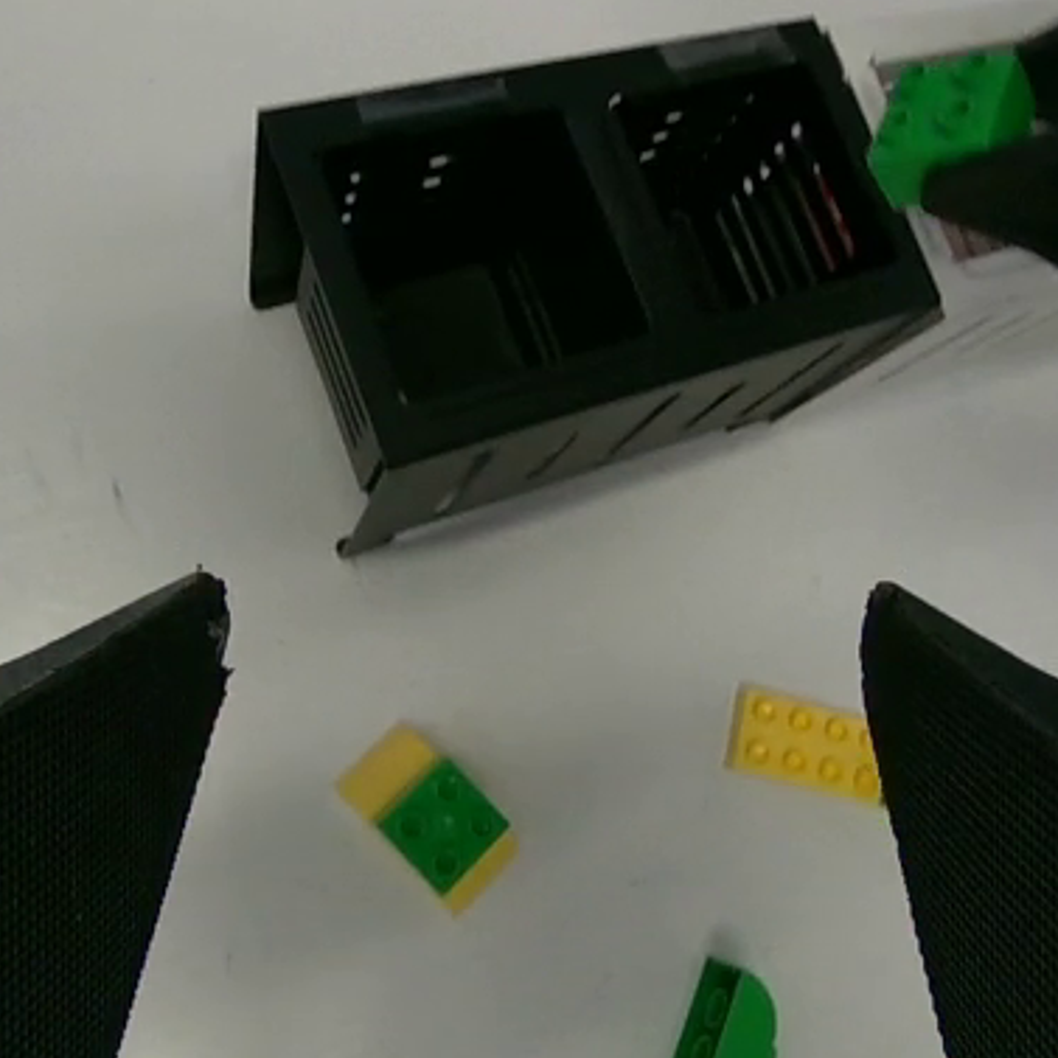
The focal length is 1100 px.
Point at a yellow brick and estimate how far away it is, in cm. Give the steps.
Location: (789, 739)
Edge pixels: (798, 783), (819, 704)
Apparent size = sqrt((819 - 798)^2 + (783 - 704)^2) = 82 px
Real size: about 3.2 cm
Depth = focal length * real size / apparent size = 1100 * 3.2 / 82 = 42.9 cm
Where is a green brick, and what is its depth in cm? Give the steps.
Location: (958, 108)
Edge pixels: (871, 163), (1019, 66)
Apparent size = sqrt((1019 - 871)^2 + (163 - 66)^2) = 177 px
Real size: about 4.2 cm
Depth = focal length * real size / apparent size = 1100 * 4.2 / 177 = 26.1 cm
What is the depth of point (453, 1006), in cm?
37.6
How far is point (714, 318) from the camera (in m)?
0.324
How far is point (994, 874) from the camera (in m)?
0.100
